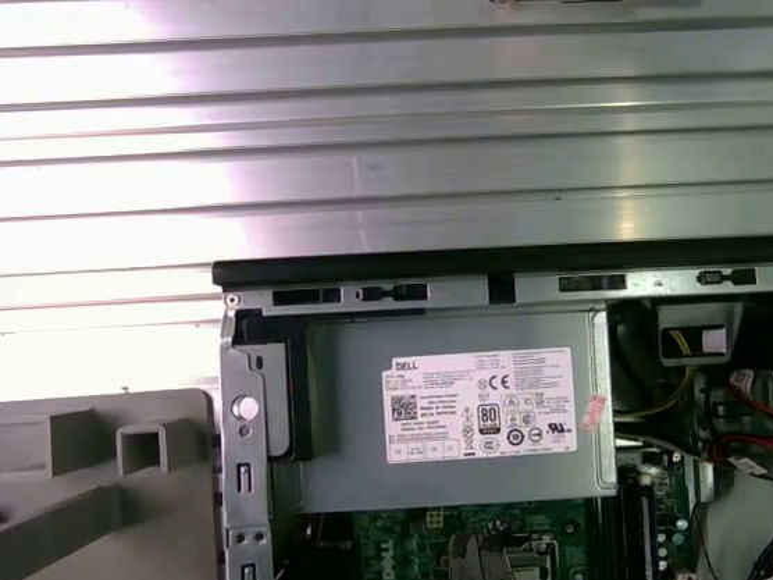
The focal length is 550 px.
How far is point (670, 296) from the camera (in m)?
0.220
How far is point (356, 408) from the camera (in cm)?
22.2
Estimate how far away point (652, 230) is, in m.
0.388
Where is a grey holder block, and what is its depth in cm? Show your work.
Location: (168, 445)
Opposite edges: (117, 452), (200, 443)
Apparent size = sqrt((200 - 117)^2 + (452 - 443)^2) = 83 px
Physical size ≈ 5.0 cm
Depth = focal length * physical size / apparent size = 550 * 5.0 / 83 = 33.1 cm
